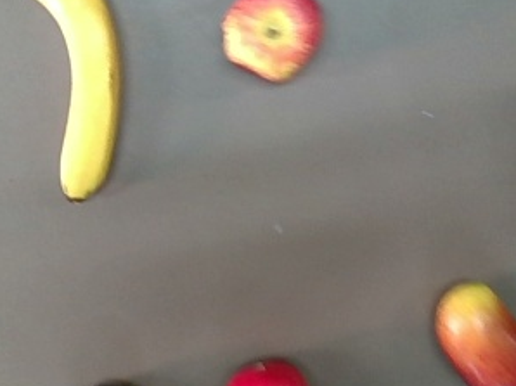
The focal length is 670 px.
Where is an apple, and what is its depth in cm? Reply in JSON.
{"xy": [272, 23], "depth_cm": 45.1}
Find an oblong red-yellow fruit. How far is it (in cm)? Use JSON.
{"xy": [489, 348], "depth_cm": 51.7}
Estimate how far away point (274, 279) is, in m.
0.554
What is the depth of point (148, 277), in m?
0.555
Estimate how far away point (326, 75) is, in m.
0.515
